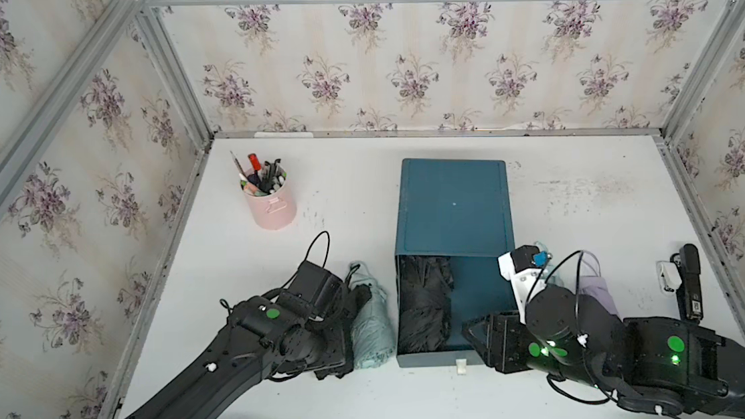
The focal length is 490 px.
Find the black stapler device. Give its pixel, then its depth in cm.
(681, 276), 93.9 cm
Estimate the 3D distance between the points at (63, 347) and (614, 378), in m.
0.83
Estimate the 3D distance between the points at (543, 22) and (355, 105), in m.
0.48
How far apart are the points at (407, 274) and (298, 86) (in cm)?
61.0
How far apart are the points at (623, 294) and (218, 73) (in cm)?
99.9
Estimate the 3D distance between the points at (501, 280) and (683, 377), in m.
0.23
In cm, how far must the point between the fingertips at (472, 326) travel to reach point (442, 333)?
6.0
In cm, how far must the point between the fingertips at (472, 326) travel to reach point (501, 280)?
9.1
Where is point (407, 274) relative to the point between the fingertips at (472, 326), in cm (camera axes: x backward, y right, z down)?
-8.9, -9.1, -5.4
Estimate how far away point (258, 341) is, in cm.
54.9
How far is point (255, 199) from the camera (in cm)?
97.6
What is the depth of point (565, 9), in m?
1.03
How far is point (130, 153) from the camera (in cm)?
96.6
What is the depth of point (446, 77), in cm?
115.6
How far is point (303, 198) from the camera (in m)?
1.11
